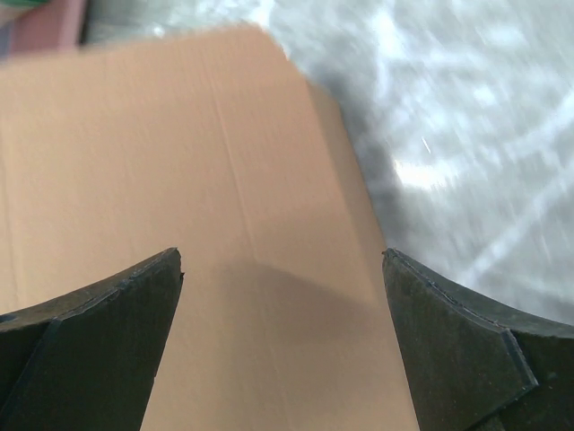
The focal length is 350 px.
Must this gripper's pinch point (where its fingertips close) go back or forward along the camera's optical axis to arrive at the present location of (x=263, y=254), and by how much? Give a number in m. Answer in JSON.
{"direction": "forward", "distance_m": 0.031}

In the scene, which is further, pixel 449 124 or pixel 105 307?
pixel 449 124

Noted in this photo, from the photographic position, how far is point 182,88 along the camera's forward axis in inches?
7.73

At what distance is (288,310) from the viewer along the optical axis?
0.175 meters

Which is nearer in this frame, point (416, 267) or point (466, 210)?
point (416, 267)

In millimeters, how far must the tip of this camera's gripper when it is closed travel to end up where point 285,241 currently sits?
34

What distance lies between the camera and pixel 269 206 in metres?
0.186

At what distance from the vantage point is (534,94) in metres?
0.192

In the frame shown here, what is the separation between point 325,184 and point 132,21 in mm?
363

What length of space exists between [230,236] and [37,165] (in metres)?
0.106

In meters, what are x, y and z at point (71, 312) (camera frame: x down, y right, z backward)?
(0.023, -0.051, -0.080)

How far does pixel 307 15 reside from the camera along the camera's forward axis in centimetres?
27.5

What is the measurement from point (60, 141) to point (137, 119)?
4.1 centimetres

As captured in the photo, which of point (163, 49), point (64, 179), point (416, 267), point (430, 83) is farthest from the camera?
point (430, 83)

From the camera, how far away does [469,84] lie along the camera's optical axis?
0.690 ft

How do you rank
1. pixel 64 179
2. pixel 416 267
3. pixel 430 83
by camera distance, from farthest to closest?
pixel 430 83
pixel 64 179
pixel 416 267

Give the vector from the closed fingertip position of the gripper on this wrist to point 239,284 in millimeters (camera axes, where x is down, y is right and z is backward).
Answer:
(17, -22, -27)

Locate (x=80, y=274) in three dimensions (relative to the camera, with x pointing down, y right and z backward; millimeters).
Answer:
(30, -105, -171)

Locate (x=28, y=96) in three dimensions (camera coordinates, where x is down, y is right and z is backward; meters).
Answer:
(-0.063, -0.143, -0.187)

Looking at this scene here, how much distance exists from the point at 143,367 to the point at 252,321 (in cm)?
6.6

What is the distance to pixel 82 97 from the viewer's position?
0.190 m

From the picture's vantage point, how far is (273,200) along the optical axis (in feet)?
0.614

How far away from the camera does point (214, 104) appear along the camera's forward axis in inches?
7.72

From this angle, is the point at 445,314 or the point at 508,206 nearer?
the point at 445,314

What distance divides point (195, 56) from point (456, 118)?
0.159 metres

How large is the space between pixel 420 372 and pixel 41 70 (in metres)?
0.233

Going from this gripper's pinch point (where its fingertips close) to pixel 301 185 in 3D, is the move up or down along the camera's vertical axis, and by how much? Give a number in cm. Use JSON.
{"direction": "up", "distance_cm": 3.4}
